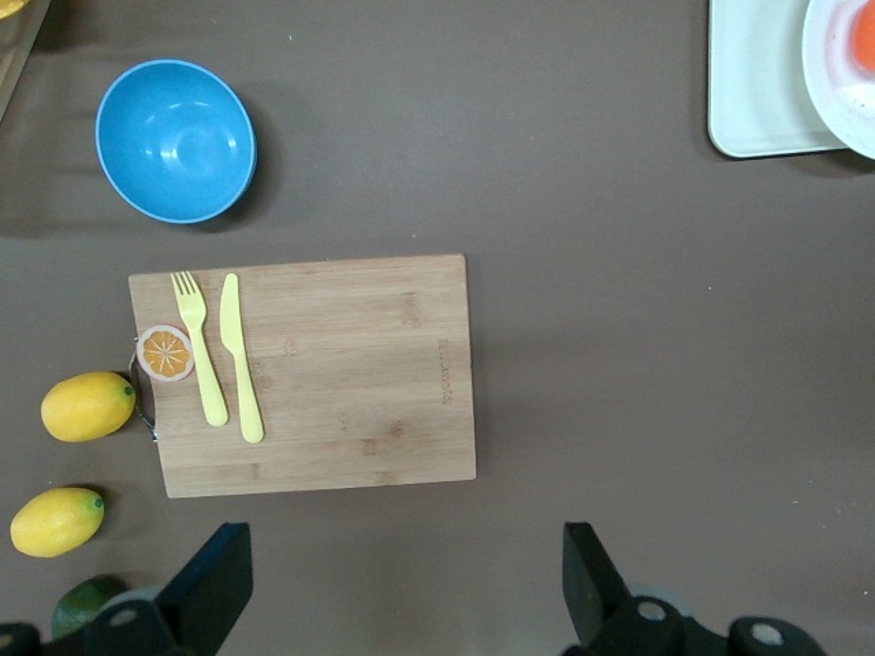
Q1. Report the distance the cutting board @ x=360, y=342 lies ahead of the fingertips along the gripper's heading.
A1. Moving straight along its axis, the tool tip reaches the level of the cutting board @ x=360, y=342 after 0.372 meters.

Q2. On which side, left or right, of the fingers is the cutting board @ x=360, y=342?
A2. To reach the cutting board @ x=360, y=342, the hand has to go left.

